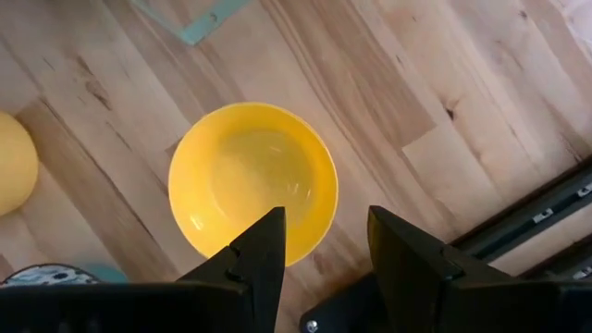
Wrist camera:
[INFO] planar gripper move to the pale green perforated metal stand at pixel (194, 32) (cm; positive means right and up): -9.8, 7.3
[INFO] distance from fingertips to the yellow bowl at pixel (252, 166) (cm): 15.1
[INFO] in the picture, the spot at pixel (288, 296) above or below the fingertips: below
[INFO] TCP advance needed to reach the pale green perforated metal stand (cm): 17.0
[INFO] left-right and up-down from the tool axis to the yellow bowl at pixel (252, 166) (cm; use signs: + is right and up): -5.1, -3.1
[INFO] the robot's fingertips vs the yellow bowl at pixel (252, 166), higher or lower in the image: lower
